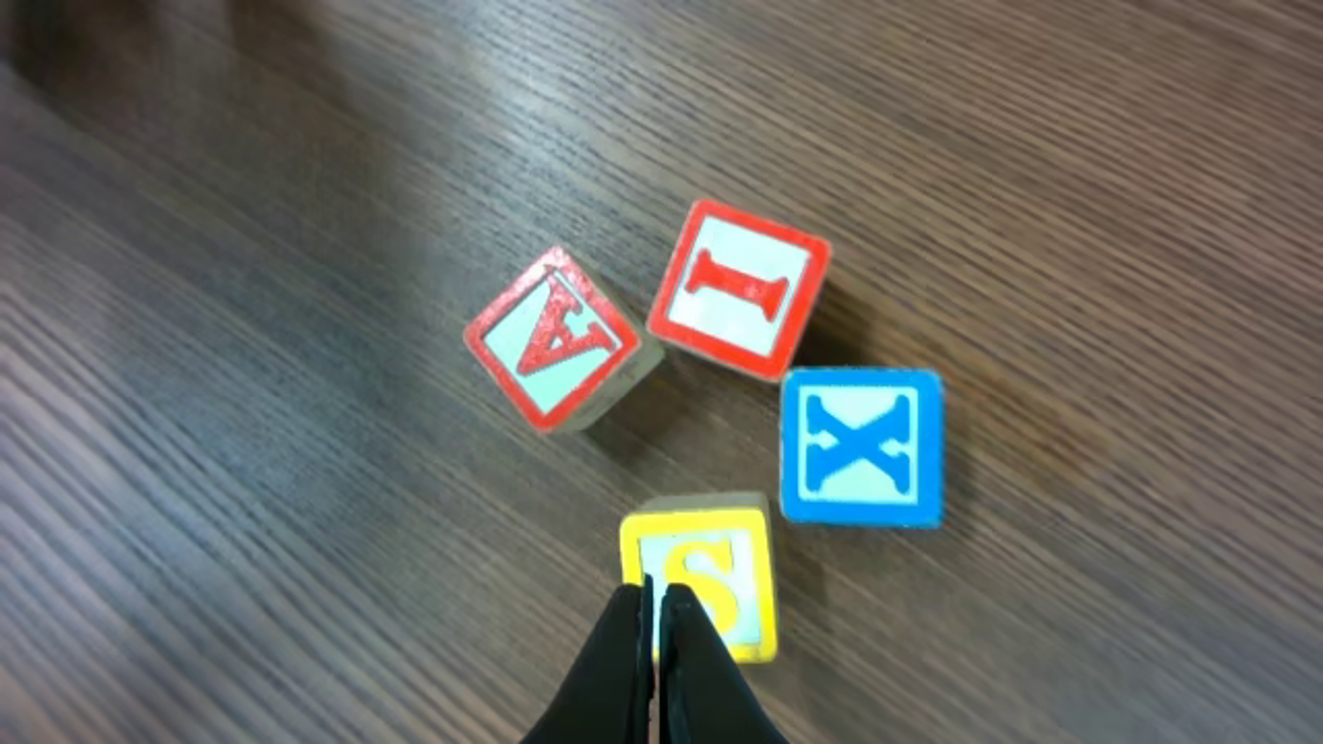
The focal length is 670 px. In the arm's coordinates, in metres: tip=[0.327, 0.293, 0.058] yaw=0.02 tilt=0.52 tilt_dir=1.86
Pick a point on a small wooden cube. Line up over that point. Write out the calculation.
Small wooden cube: pixel (695, 538)
Spot straight below the gripper: (685, 559)
Error right in the picture ~ 0.002 m
Error up in the picture ~ 0.004 m
Picture right, in the arm's axes = (cos(yaw), sin(yaw)) = (cos(0.02), sin(0.02)) = (1.000, 0.020)
Picture up, in the arm's axes = (-sin(yaw), cos(yaw)) = (-0.020, 1.000)
Move = error right * picture right + error up * picture up = 0.002 * (1.000, 0.020) + 0.004 * (-0.020, 1.000) = (0.002, 0.004) m
Target = tip + move = (0.327, 0.293) + (0.002, 0.004) = (0.329, 0.297) m
Distance to move = sqrt(0.002**2 + 0.004**2) = 0.004 m
Lined up before moving (within 0.02 m)? 0.004 < 0.02, so yes
